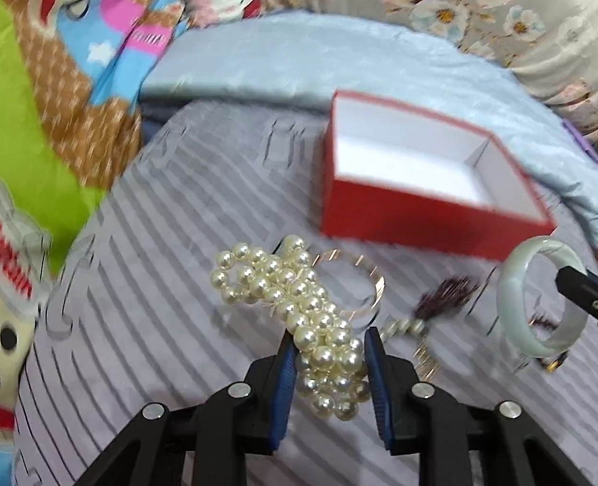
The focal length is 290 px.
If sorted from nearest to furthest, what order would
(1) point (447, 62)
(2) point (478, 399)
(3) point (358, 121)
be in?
(2) point (478, 399), (3) point (358, 121), (1) point (447, 62)

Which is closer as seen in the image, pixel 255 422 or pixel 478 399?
pixel 255 422

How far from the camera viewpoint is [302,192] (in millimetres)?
284

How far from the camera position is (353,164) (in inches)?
12.72

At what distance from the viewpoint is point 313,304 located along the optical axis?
115mm

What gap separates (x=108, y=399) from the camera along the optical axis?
0.145 metres

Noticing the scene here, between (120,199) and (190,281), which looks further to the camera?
(120,199)

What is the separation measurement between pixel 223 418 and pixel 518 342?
5.79 inches

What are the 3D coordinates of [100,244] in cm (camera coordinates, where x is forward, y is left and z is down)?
(21.8, 17.8, -0.2)

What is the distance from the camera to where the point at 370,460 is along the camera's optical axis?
0.142m

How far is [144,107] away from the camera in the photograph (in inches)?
16.32

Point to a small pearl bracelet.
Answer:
(400,327)

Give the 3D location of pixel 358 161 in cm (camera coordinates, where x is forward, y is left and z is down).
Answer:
(32.9, -6.8, -9.6)

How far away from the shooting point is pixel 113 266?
0.206m

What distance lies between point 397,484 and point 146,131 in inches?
22.56

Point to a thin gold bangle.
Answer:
(367, 278)

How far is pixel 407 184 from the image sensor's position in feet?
1.024

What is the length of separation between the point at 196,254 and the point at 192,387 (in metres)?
0.103

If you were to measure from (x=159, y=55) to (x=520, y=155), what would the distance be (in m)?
0.681

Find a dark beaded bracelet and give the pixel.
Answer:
[444, 295]
